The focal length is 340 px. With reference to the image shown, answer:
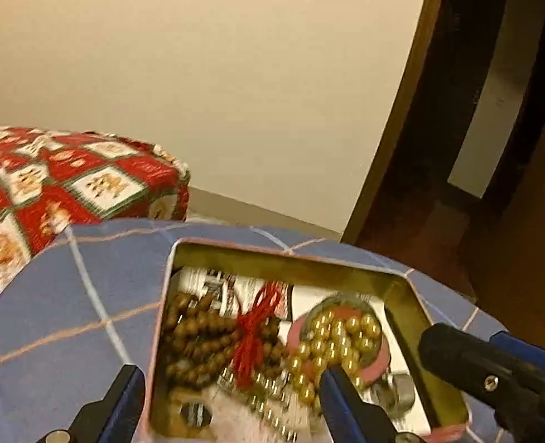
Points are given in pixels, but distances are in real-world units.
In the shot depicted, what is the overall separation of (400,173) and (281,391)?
3.015 m

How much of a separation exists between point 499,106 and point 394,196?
1.431m

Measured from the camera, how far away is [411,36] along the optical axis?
41.97 inches

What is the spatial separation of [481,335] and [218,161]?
125.4 centimetres

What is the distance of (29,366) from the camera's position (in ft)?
0.526

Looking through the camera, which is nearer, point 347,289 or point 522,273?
point 347,289

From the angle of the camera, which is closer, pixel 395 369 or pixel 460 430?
pixel 460 430

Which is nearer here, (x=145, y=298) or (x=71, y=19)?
(x=145, y=298)

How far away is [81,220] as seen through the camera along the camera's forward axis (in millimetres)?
325

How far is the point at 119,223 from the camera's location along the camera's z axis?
1.012 ft

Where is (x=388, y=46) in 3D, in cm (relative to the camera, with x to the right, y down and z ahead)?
(43.7, -65.9, 110.2)

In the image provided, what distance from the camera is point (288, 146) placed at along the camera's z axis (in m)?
1.350

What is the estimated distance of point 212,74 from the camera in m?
1.241

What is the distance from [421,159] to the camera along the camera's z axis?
284.9 cm

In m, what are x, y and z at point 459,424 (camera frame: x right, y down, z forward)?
(0.130, 0.125, 0.174)

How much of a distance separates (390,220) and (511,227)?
78.3cm

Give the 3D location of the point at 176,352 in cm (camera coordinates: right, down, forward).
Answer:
(-5.3, 7.3, 17.7)

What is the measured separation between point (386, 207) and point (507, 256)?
3.101 ft

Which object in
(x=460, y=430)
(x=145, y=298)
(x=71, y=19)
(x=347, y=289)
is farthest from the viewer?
(x=71, y=19)

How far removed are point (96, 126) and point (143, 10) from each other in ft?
1.887

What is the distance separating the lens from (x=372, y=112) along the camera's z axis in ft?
4.054

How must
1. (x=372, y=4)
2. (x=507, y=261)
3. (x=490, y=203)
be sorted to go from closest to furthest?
(x=372, y=4) → (x=507, y=261) → (x=490, y=203)

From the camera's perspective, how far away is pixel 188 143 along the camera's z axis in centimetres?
139.4
